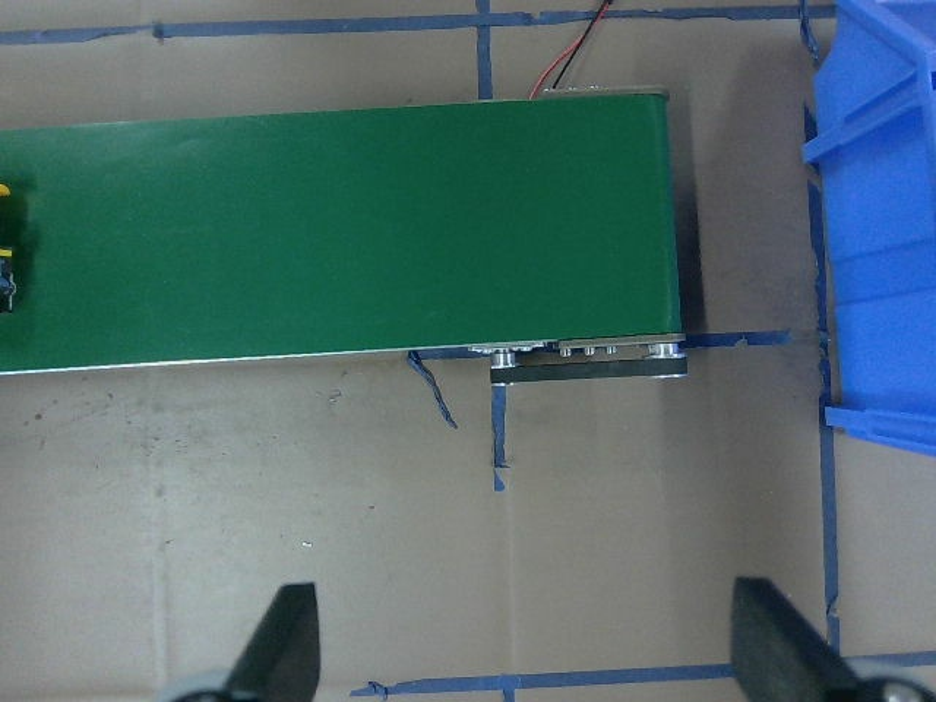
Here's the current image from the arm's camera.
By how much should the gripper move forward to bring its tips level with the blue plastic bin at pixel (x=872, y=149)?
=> 28.3 cm.
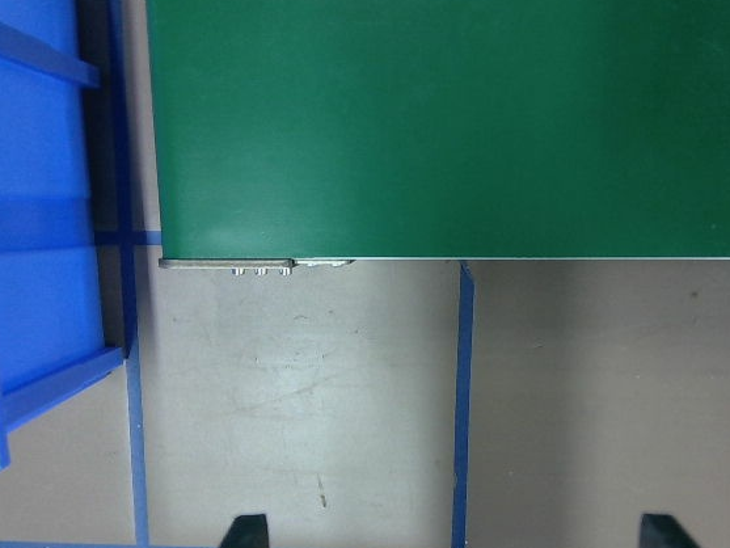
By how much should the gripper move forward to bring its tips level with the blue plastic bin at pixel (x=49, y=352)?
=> 20.6 cm.
